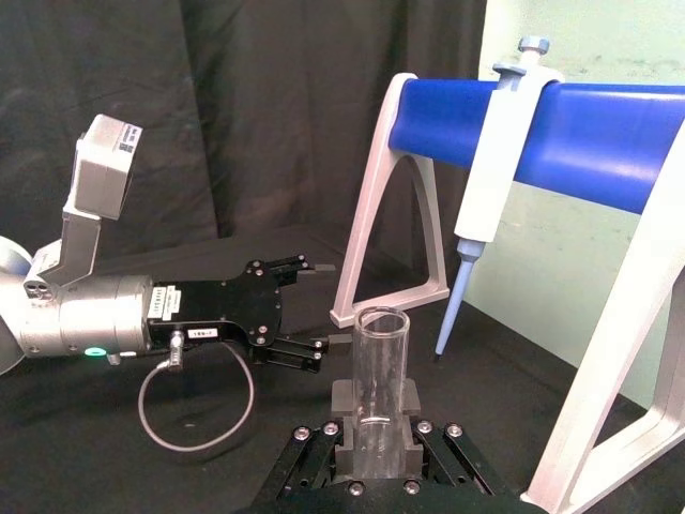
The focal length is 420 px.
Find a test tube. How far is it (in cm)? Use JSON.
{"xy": [381, 327], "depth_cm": 14.2}
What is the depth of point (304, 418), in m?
0.375
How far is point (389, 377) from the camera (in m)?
0.138
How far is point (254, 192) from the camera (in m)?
0.772
